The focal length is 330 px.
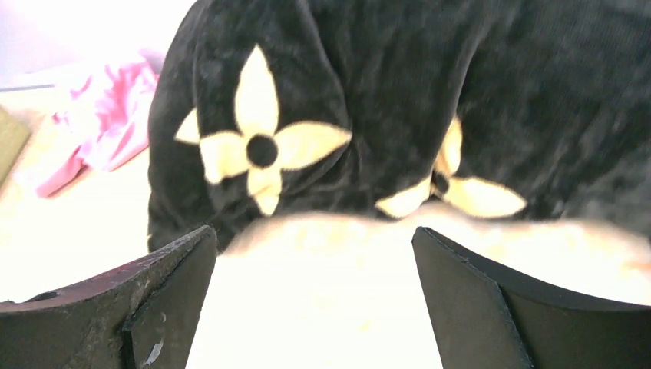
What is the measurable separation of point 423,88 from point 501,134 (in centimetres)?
7.7

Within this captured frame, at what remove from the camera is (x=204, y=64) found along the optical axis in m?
0.298

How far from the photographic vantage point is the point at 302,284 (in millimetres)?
373

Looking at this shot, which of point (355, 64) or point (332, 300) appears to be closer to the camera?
point (355, 64)

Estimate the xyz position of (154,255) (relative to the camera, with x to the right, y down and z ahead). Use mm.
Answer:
(-55, 22, 107)

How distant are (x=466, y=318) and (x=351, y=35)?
242 mm

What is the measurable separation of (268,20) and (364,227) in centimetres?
23.9

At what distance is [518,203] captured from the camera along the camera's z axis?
0.306m

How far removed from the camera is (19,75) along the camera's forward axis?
673 mm

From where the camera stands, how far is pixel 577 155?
0.875 feet

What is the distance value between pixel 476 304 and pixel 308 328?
29.0 centimetres

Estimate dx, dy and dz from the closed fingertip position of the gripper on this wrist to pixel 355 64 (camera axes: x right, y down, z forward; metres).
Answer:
(0.028, -0.122, 0.128)

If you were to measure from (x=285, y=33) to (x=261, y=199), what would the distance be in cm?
16.6

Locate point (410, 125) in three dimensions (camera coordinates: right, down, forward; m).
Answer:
(0.072, -0.052, 0.281)

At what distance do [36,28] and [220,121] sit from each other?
1.775ft

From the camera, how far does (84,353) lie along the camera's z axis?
0.065 metres

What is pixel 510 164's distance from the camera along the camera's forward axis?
11.36 inches

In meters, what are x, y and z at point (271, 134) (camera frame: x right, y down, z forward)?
(-0.049, -0.047, 0.299)

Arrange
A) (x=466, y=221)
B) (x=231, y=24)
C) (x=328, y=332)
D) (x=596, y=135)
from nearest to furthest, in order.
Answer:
(x=596, y=135) < (x=231, y=24) < (x=328, y=332) < (x=466, y=221)

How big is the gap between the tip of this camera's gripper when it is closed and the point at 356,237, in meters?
0.245

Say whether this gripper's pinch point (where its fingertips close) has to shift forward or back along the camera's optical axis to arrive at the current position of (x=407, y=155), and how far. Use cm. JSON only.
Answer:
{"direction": "forward", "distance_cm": 14.4}

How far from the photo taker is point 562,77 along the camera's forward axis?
24.2cm

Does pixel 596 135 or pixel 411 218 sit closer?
pixel 596 135

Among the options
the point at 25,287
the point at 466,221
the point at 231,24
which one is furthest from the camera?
the point at 25,287

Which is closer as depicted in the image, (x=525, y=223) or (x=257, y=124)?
(x=257, y=124)

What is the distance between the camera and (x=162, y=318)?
0.097m

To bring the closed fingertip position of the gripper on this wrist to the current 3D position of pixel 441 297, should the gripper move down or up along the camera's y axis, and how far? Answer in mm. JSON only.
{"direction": "down", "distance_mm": 19}
